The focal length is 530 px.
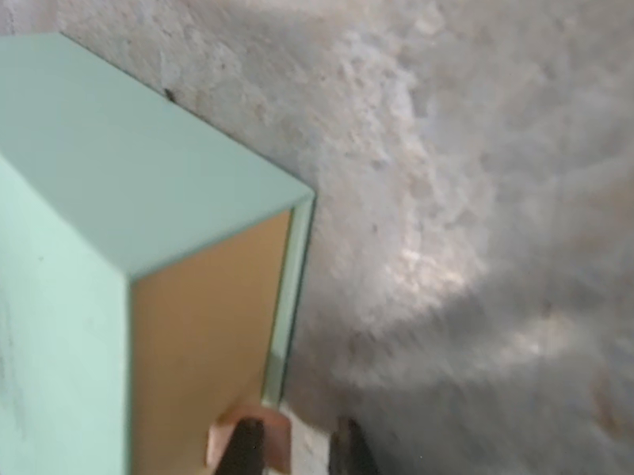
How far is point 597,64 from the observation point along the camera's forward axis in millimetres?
56

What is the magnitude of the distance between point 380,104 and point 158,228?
0.036m

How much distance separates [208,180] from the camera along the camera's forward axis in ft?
0.283

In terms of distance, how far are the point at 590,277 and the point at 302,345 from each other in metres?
0.054

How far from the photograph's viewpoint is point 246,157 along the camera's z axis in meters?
0.094

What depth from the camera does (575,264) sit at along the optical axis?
6.5 centimetres

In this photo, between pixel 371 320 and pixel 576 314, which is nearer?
pixel 576 314

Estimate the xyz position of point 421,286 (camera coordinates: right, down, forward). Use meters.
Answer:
(0.015, 0.006, 0.081)

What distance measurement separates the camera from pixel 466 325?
0.078 metres

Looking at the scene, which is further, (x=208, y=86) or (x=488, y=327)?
(x=208, y=86)

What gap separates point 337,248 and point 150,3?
0.202ft

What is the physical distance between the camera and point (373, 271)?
3.39 inches

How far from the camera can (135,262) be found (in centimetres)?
6.9

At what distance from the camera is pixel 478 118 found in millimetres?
67

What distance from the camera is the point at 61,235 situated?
75 mm

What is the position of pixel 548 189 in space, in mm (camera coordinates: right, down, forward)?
(27, -6, 64)

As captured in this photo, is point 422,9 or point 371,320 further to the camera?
point 371,320

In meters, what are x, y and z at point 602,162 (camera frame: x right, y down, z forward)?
(0.031, -0.008, 0.059)

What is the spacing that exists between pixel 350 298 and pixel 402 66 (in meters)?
0.038

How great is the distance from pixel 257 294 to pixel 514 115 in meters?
0.050

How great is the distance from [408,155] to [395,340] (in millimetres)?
28
